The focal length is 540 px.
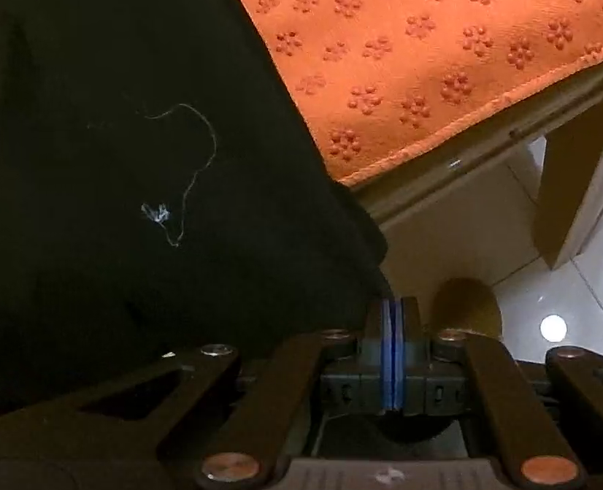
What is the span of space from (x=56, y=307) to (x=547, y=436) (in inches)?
7.40

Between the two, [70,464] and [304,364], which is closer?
[70,464]

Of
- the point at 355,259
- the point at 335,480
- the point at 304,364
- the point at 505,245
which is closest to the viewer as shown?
the point at 335,480

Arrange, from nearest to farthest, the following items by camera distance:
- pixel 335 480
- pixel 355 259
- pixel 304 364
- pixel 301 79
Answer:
pixel 335 480, pixel 304 364, pixel 355 259, pixel 301 79

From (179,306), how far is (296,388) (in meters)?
0.115

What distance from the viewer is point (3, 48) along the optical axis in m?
0.252

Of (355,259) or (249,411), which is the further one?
(355,259)

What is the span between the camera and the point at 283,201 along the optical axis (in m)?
0.180

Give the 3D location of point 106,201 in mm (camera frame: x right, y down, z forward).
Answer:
(-73, -14, 195)

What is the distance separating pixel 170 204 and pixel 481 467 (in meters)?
0.151

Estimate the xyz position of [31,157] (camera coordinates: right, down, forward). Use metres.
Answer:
(-0.119, -0.034, 0.215)

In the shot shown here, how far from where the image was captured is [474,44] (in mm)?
175

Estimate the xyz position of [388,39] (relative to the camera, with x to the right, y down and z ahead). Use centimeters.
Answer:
(3.1, -7.6, 18.9)

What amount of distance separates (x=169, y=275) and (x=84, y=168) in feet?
0.190

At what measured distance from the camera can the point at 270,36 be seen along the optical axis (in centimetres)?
21.1

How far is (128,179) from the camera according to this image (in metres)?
0.194

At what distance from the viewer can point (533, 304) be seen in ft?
2.767

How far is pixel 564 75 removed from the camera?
18.2 cm

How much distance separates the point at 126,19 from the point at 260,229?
12.1 cm

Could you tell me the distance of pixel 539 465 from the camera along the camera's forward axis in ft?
0.183

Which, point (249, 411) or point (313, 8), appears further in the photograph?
point (313, 8)

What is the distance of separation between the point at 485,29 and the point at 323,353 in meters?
0.136

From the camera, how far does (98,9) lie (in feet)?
0.751
